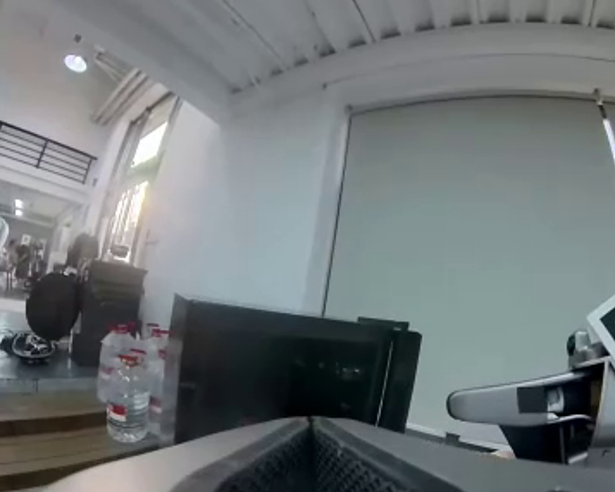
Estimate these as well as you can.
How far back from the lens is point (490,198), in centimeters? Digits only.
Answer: 142.7
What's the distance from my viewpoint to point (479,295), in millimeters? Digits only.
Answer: 1312
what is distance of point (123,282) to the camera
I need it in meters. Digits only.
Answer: 2.015
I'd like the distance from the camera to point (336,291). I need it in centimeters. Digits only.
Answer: 176.1
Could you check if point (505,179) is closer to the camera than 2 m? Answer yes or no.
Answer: Yes.
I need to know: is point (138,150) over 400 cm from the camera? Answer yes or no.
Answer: Yes.
